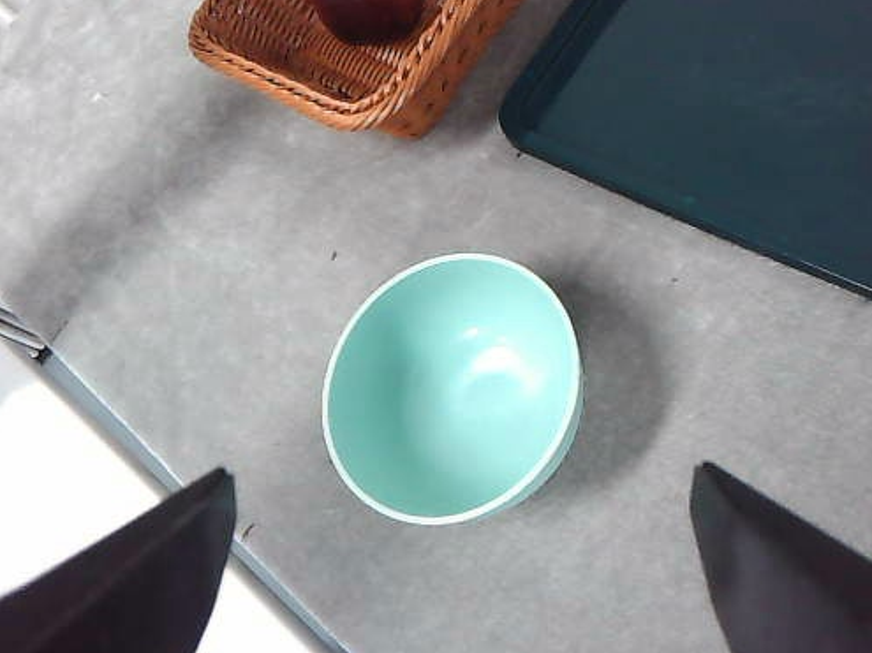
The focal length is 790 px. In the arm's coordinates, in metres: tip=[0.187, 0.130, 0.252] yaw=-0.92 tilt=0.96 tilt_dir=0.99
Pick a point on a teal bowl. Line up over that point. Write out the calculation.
Teal bowl: pixel (455, 372)
Going straight down, the gripper lands at: (716, 646)
Offset right in the image ≈ -0.099 m
Offset up in the image ≈ 0.122 m
Image right, in the arm's axes = (cos(yaw), sin(yaw)) = (cos(-0.92), sin(-0.92)) = (0.606, -0.796)
Image up, in the arm's axes = (-sin(yaw), cos(yaw)) = (0.796, 0.606)
Move = offset right * image right + offset up * image up = -0.099 * (0.606, -0.796) + 0.122 * (0.796, 0.606) = (0.037, 0.153) m
New position = tip + move = (0.187, 0.130) + (0.037, 0.153) = (0.224, 0.283) m
Length of the move = sqrt(0.037^2 + 0.153^2) = 0.157 m
Lined up already (within 0.02 m)? 0.157 >= 0.02, so no
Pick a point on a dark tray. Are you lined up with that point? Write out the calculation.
Dark tray: pixel (804, 99)
Going straight down, the gripper lands at: (716, 646)
Offset right in the image ≈ 0.078 m
Offset up in the image ≈ 0.233 m
Image right, in the arm's axes = (cos(yaw), sin(yaw)) = (cos(-0.92), sin(-0.92)) = (0.606, -0.796)
Image up, in the arm's axes = (-sin(yaw), cos(yaw)) = (0.796, 0.606)
Move = offset right * image right + offset up * image up = 0.078 * (0.606, -0.796) + 0.233 * (0.796, 0.606) = (0.233, 0.079) m
New position = tip + move = (0.187, 0.130) + (0.233, 0.079) = (0.420, 0.209) m
Length of the move = sqrt(0.233^2 + 0.079^2) = 0.246 m
Lined up (within 0.02 m)? 0.246 >= 0.02, so no
